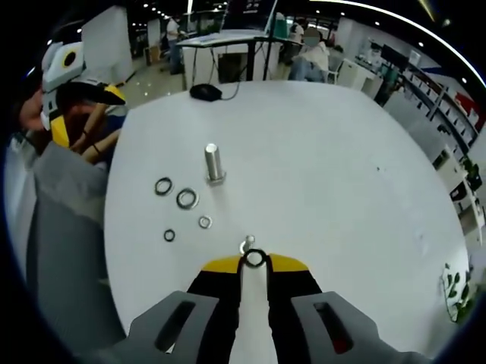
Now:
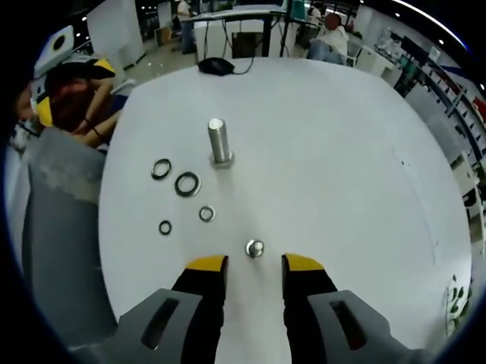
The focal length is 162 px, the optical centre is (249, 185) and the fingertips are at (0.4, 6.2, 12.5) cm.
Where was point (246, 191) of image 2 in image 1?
[237, 202]
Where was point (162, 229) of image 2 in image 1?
[167, 237]
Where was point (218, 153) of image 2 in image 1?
[213, 172]
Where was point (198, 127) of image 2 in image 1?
[193, 149]
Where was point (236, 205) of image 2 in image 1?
[229, 214]
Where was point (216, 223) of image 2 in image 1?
[213, 230]
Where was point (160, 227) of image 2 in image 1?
[165, 235]
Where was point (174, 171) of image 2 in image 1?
[175, 188]
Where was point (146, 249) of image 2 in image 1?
[151, 255]
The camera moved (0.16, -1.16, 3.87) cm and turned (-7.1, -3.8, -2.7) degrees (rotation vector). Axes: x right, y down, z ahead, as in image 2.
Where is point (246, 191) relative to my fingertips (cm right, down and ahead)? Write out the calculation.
In image 1: (237, 202)
Lens distortion: small
Without the rotation = (237, 202) rotated by (7.1, 3.8, 2.7) degrees = (248, 182)
Disparity in y = 182 - 191 = -9 px, too small to triangulate
Depth by eye: about 19.8 cm
Right of the camera = (x - centre x) * depth / focal length = (246 - 249) * 19.8 / 162 = -0.4 cm
Down from the camera = (y - centre y) * depth / focal length = (191 - 185) * 19.8 / 162 = 0.7 cm
From the fingertips = (right, down, depth) - fingertips = (-0.4, 0.7, 19.8) - (0.4, 6.2, 12.5) = (-0.8, -5.5, 7.3) cm
Between the fingers? no
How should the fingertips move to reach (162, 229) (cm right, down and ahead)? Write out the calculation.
In image 1: (167, 237)
Lens distortion: significant, but it mostly cancels in the depth
Without the rotation = (167, 237) rotated by (7.1, 3.8, 2.7) degrees = (180, 211)
Disparity in x = 180 - 162 = 18 px
Pixels from centre = 180 - 249 = -69 px
Depth = (focal length * move right - pixels from centre * move ahead) / disparity = (162 * 0.16 - (-69) * 3.87) / 18 = (25.92 - (-267.03)) / 18 = 292.95 / 18 = 16.3 cm
Right of the camera: about -10.0 cm
Down from the camera: about 5.1 cm
From the fingertips = (right, down, depth) - fingertips = (-10.0, 5.1, 16.3) - (0.4, 6.2, 12.5) = (-10.4, -1.1, 3.8) cm
Between the fingers? no
